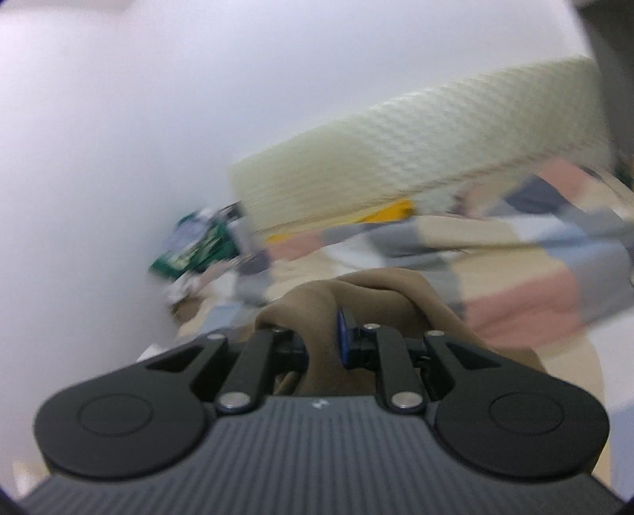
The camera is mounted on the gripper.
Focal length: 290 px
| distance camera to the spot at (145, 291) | 132.0 centimetres. |
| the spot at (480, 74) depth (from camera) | 82.2 centimetres. |
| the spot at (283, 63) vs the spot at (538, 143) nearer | The spot at (538, 143). |
